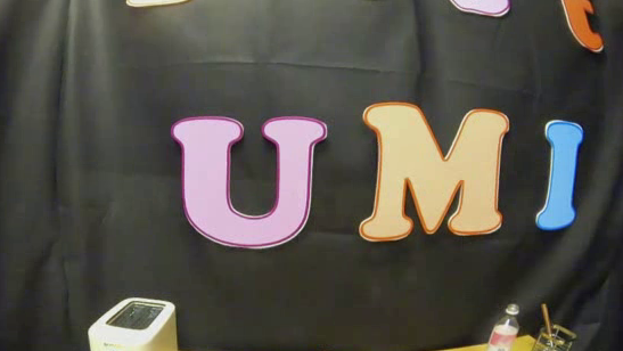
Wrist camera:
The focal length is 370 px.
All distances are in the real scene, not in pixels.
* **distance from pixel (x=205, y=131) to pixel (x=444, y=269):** 60.6 cm
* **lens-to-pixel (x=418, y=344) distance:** 75.2 cm
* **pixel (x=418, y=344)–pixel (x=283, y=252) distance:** 42.7 cm
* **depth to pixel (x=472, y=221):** 72.9 cm
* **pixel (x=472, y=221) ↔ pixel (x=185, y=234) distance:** 60.6 cm
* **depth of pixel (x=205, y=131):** 68.0 cm
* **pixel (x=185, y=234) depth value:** 68.6 cm
